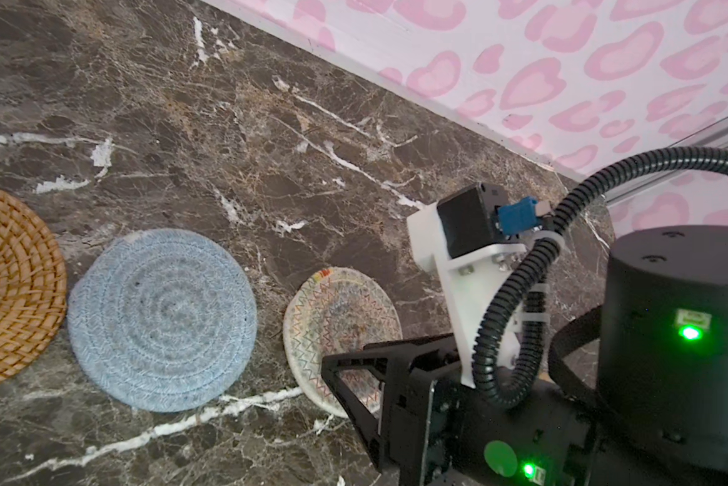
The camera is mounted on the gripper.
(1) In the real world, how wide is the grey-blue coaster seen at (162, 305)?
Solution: 0.103 meters
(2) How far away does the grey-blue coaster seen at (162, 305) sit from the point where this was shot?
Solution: 0.251 meters
